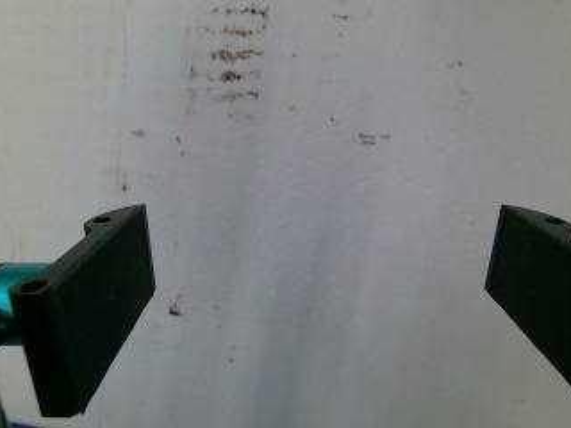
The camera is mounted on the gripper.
I'm trying to tell which is farther from the camera, the point at (72,409) or the point at (143,20). Answer: The point at (143,20).
Say the depth of the point at (75,170). Give it in cm. Roughly is fine. Answer: 22 cm.
Let me know whether the point at (195,205) is farther from the camera than 50 cm. Answer: No.
how about the point at (281,371), is it farther than 40 cm from the camera Answer: No.
Estimate the distance between the camera and the point at (302,31). Give it in cm. Roughly is fine. Answer: 20 cm.
Checking: how far is the point at (232,41) from my camera right now (cm)? Roughly is fine. Answer: 21 cm.
